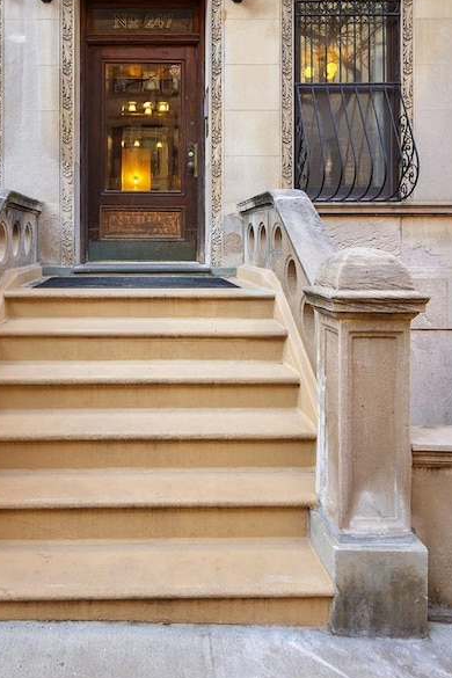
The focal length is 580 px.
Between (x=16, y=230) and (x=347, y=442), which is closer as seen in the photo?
(x=347, y=442)

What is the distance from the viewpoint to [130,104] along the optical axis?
6.35 metres

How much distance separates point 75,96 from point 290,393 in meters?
4.13

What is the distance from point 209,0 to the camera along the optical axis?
5848mm

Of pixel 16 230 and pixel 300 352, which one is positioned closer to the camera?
pixel 300 352

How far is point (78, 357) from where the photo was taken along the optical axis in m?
3.94

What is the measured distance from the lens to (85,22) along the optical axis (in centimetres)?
611

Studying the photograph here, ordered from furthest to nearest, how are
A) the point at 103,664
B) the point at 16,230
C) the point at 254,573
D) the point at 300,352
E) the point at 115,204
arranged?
1. the point at 115,204
2. the point at 16,230
3. the point at 300,352
4. the point at 254,573
5. the point at 103,664

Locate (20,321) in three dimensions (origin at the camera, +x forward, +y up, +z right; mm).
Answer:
(4142, 131, -1514)

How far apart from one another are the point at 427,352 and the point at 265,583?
3.66 m

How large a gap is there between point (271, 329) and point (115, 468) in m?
1.45

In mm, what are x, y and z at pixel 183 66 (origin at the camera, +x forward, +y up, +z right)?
(6332, 3106, -480)

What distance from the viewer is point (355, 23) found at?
608 cm

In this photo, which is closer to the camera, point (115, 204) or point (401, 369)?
point (401, 369)

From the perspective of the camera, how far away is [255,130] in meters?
5.98

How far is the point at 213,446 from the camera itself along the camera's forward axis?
3.45 meters

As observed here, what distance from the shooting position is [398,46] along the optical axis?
6.08 metres

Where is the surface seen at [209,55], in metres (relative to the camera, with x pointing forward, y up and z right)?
(6.05, 3.09, -0.18)

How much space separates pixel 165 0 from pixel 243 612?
20.2ft

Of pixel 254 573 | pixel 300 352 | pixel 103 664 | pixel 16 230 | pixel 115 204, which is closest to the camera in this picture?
pixel 103 664

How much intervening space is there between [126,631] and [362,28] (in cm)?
606

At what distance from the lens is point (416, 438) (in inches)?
120

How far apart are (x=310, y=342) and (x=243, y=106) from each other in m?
3.36
